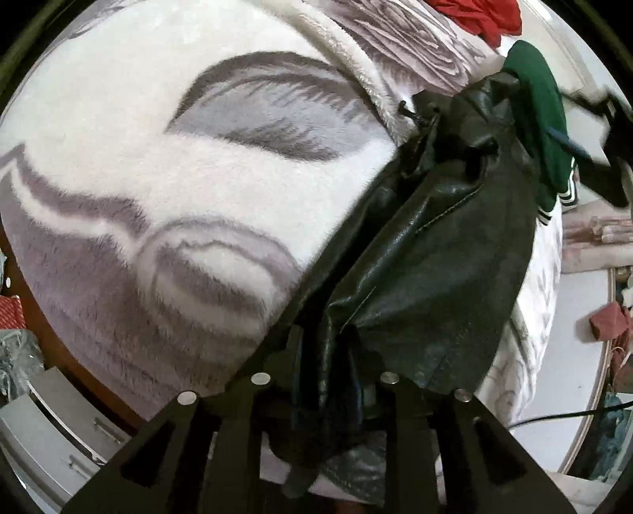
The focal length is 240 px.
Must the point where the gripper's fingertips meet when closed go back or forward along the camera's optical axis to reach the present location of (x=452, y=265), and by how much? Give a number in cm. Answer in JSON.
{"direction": "forward", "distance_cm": 3.1}

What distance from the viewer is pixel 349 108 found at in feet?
0.633

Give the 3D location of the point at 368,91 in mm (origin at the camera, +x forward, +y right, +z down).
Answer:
(197, 53, -180)

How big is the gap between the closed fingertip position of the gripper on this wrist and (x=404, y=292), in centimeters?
6.2

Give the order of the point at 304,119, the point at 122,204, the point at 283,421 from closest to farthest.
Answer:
the point at 283,421 < the point at 122,204 < the point at 304,119

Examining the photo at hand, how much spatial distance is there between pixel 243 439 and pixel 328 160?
0.601 feet

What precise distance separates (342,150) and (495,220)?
15.4 centimetres

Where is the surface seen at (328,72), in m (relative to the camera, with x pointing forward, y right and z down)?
(0.191, 0.012, -0.200)

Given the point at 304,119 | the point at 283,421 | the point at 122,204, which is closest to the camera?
the point at 283,421

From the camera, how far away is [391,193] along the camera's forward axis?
17.5 cm

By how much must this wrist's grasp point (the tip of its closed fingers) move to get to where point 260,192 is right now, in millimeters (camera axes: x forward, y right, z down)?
(29, -38, -87)

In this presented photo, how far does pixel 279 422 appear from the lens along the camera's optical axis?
0.067m

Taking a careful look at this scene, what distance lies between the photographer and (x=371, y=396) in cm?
7.3

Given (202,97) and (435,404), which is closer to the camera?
(435,404)

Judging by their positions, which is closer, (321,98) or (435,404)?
(435,404)

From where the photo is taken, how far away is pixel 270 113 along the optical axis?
6.71 inches

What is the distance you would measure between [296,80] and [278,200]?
133 mm

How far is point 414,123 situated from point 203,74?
0.210m

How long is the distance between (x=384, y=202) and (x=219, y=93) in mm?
166

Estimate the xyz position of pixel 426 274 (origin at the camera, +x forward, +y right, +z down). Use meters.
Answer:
(0.153, 0.074, 0.005)

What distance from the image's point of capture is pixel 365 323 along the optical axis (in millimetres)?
138

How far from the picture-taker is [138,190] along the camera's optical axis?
134 millimetres

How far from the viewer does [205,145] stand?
0.498ft

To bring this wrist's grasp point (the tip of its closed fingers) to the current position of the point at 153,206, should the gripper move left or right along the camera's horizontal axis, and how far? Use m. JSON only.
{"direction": "left", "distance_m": 0.112}

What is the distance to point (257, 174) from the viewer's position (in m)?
0.162

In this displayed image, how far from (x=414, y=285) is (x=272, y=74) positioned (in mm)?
221
